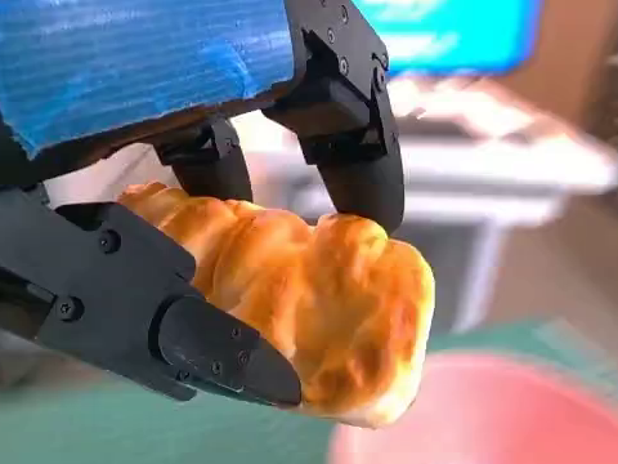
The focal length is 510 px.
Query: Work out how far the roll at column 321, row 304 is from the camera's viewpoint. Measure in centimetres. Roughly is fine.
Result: 15
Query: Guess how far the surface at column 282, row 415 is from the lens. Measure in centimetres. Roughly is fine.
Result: 41
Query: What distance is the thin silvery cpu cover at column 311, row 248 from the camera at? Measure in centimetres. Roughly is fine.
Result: not in the image
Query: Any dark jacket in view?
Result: no
